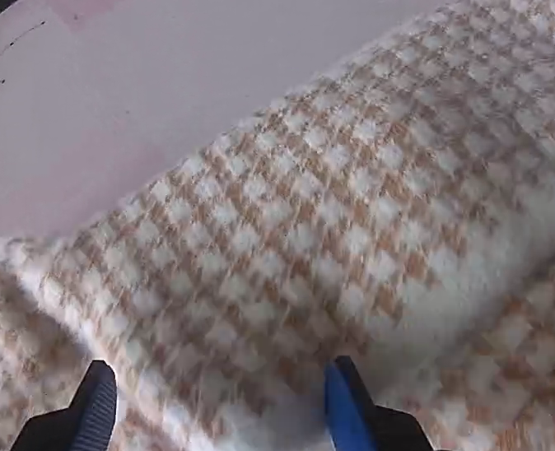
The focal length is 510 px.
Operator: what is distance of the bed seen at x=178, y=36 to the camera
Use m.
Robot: ~0.296 m
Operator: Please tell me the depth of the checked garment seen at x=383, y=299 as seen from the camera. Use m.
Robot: ~0.134 m
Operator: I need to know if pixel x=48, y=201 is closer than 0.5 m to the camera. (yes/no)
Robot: yes
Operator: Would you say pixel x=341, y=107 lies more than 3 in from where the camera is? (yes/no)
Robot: yes
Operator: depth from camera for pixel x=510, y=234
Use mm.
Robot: ~131 mm
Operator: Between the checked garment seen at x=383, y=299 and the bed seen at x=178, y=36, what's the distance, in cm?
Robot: ~23.1 cm
